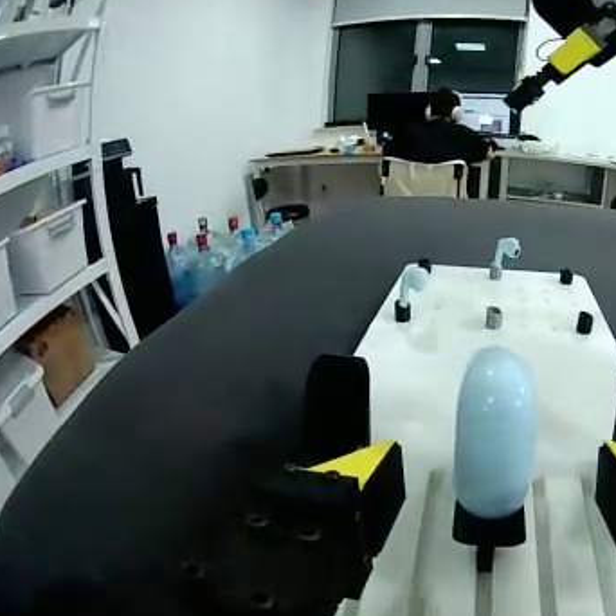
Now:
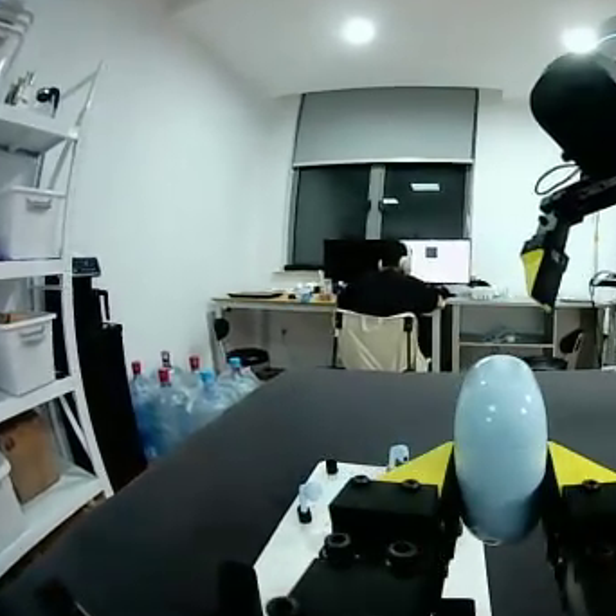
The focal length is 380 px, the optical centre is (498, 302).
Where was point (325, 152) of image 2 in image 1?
[367, 10]
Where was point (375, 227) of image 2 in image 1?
[422, 81]
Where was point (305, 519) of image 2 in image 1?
[401, 318]
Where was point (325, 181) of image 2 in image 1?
[367, 37]
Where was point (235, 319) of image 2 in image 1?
[273, 179]
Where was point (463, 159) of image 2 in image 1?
[516, 16]
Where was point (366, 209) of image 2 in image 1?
[412, 64]
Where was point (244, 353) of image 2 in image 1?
[284, 210]
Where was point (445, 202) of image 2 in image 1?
[495, 58]
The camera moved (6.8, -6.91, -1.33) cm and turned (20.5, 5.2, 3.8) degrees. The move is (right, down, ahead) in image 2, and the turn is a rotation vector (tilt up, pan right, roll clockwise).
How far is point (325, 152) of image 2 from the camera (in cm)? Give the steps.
Match in image 1: (367, 10)
Lens distortion: too large to triangulate
Depth ≈ 281.4 cm
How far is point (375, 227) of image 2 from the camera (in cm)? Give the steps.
Match in image 1: (422, 81)
Lens distortion: too large to triangulate
Depth ≈ 296.8 cm
